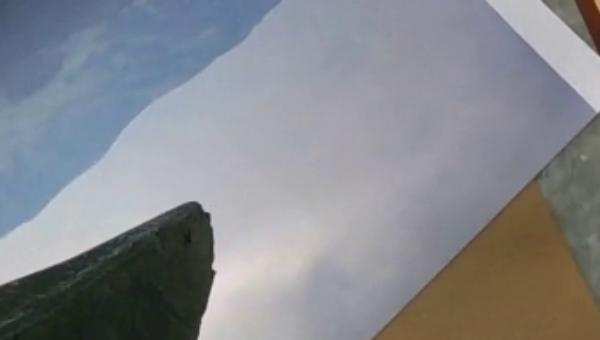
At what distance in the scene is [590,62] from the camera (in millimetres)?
283

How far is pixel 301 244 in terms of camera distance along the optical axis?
288 mm

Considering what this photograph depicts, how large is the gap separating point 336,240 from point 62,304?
18.9 centimetres

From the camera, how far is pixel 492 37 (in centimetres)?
29.1

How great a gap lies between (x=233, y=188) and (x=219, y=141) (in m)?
0.019

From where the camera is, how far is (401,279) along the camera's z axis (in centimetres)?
28.3

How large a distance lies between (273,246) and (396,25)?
97 mm

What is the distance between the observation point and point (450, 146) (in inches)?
11.34

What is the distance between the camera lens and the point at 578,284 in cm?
27.7

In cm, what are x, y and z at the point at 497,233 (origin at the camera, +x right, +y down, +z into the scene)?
(7.6, 2.5, 28.3)

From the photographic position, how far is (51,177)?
29.9 cm

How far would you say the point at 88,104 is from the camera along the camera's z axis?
11.86 inches

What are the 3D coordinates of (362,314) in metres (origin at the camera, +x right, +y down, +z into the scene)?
(0.024, 0.053, 0.283)

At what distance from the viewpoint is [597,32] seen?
285mm

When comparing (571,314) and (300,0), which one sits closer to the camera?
(571,314)

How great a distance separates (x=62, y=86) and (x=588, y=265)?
21.1cm

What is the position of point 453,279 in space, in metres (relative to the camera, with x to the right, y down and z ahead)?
(0.059, 0.041, 0.282)

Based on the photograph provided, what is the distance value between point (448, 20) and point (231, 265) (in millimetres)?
125

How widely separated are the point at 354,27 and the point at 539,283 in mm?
123
